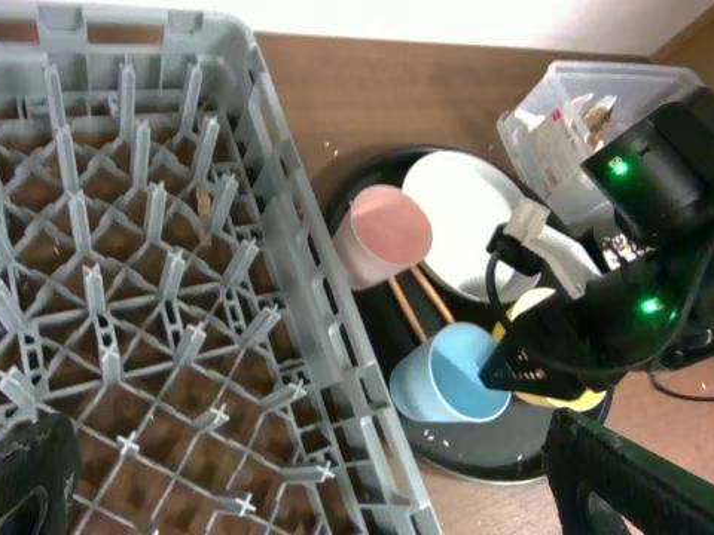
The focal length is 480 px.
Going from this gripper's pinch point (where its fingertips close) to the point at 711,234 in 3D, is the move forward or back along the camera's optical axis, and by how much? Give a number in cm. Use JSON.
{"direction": "forward", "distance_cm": 18.2}

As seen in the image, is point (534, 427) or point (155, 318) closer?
point (155, 318)

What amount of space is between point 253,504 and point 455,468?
0.595 feet

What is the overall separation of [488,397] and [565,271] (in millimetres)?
119

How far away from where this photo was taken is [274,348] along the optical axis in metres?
0.403

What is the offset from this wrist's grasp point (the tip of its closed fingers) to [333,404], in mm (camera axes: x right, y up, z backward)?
(-10, -77, -294)

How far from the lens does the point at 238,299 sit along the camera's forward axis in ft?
1.318

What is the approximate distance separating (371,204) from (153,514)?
0.286m

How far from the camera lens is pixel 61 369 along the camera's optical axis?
1.072 feet

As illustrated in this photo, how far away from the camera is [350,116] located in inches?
22.44

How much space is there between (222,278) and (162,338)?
68 millimetres

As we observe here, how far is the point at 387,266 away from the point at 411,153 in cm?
20.7

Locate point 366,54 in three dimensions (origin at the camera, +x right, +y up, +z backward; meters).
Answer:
(0.012, 0.276, -0.627)

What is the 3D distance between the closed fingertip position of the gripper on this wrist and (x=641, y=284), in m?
0.280

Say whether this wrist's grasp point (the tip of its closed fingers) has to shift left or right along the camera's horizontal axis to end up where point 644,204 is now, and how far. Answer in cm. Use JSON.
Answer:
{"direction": "right", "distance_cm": 17.4}

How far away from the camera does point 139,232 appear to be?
15.31 inches

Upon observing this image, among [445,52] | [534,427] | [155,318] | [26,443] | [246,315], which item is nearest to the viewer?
[26,443]

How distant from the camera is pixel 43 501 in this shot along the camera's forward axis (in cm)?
8.0

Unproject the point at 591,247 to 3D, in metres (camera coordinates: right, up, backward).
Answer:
(0.278, 0.024, -0.599)

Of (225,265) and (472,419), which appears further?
(225,265)

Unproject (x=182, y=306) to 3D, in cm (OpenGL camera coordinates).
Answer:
(-14.1, -3.2, -37.8)

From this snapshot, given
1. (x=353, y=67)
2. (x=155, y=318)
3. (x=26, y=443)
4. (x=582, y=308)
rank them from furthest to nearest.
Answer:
1. (x=353, y=67)
2. (x=155, y=318)
3. (x=582, y=308)
4. (x=26, y=443)

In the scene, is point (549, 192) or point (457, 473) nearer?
point (457, 473)

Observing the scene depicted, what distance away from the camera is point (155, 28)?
411mm

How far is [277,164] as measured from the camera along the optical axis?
396 millimetres

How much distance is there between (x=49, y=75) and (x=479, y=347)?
395mm

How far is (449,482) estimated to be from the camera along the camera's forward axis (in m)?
0.435
